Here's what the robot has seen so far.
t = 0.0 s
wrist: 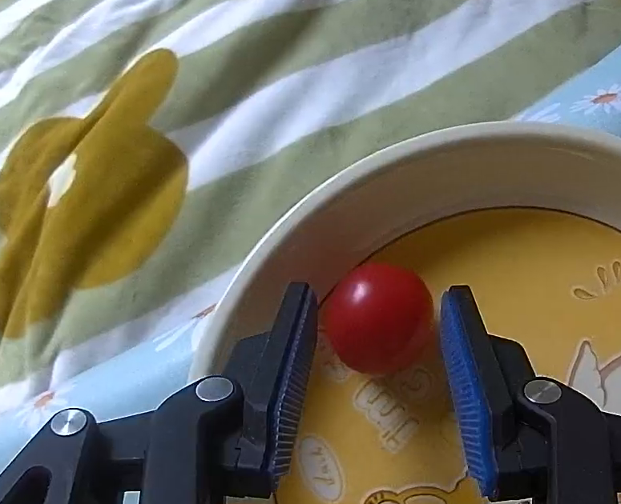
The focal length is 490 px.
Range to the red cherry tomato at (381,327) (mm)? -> About 136 mm from the camera.
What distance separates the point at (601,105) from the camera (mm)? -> 189 mm from the camera.
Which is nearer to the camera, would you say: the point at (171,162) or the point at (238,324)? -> That would be the point at (238,324).
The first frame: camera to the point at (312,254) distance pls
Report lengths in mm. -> I'd estimate 151 mm.
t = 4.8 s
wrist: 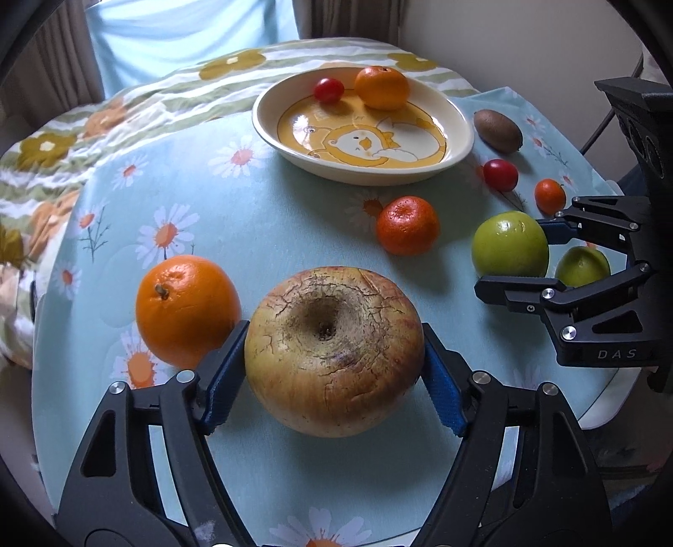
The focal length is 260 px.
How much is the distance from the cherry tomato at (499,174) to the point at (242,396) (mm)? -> About 254 mm, straight-line.
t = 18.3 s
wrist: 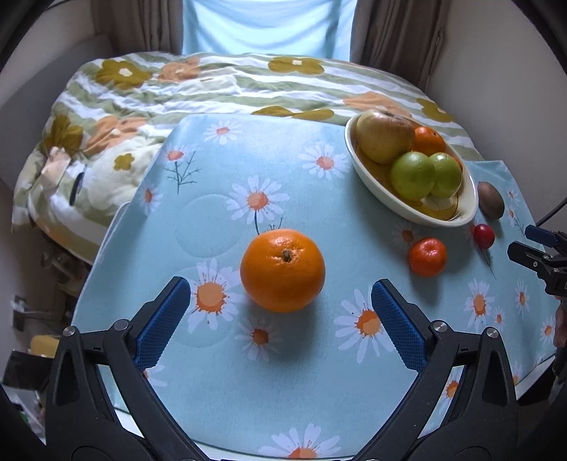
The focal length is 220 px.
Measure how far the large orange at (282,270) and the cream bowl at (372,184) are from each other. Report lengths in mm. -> ~127 mm
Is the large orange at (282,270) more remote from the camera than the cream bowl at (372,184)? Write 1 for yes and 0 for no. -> 0
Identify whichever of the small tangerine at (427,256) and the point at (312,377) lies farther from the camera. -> The small tangerine at (427,256) sits farther back.
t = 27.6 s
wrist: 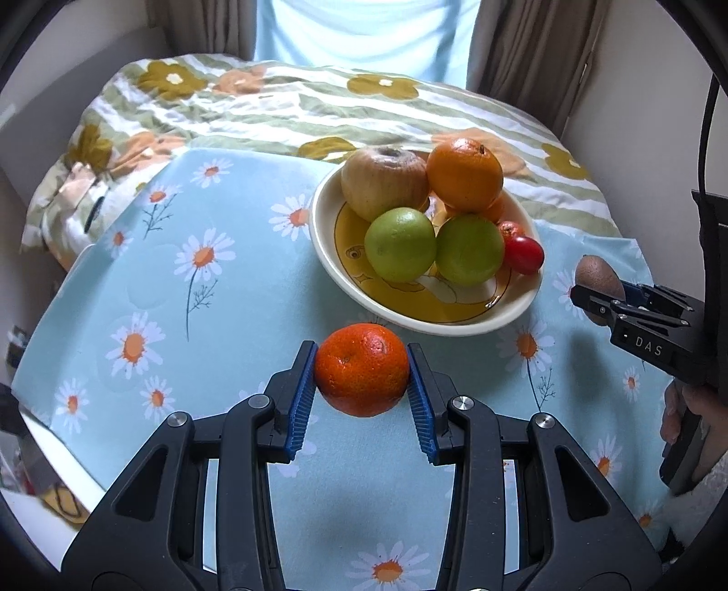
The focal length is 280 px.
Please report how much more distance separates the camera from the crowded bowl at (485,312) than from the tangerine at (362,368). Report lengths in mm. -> 104 mm farther.
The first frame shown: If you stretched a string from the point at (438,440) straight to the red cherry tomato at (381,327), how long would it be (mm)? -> Estimated: 44 mm.
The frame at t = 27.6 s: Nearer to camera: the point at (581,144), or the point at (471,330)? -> The point at (471,330) is in front.
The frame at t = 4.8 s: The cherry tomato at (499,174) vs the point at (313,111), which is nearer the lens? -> The cherry tomato at (499,174) is nearer the lens.
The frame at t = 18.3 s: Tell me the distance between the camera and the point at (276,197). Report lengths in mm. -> About 220 mm.
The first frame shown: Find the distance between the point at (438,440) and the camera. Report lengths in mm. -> Roughly 144 mm.
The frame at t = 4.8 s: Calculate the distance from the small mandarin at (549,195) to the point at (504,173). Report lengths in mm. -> It comes to 55 mm.
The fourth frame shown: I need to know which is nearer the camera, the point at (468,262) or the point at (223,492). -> The point at (223,492).
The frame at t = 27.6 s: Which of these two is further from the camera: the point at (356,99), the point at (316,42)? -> The point at (316,42) is the farther one.
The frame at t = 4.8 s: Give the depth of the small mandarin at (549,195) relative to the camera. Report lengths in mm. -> The depth is 176 mm.
